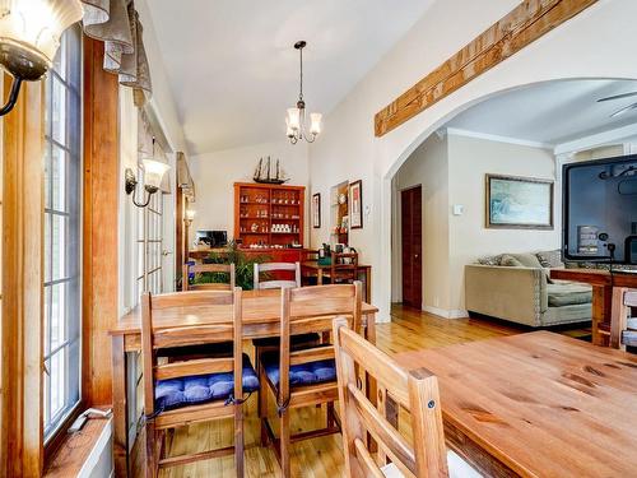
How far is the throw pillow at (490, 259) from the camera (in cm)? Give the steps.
Edge pixels: (476, 260), (501, 258)
Actual span: about 36.7 cm
Span in the image = sqrt((501 - 476)^2 + (260 - 258)^2) = 25 px
Focal length: about 320 px
Distance = focal length * actual span / span in the image = 320 * 36.7 / 25 = 469.8 cm
